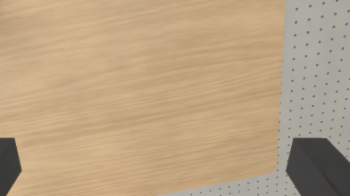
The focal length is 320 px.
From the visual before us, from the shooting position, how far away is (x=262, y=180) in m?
0.346

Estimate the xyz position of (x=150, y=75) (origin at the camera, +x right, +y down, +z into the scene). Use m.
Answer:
(-0.021, -0.019, 0.266)

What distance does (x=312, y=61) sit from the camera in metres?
0.285

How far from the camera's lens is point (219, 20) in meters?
0.253

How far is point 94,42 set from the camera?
245 mm

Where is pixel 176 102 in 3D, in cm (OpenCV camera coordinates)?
(0.1, 0.4, 28.2)

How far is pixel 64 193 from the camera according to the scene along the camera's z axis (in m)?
0.312

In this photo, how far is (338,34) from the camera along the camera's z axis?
27.7 centimetres

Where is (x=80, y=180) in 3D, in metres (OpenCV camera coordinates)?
(-0.094, 0.082, 0.308)

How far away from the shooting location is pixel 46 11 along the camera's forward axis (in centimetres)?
22.9

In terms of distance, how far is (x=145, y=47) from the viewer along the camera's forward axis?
0.834 ft

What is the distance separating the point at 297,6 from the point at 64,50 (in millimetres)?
183

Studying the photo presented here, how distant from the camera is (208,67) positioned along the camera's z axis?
27.1 centimetres
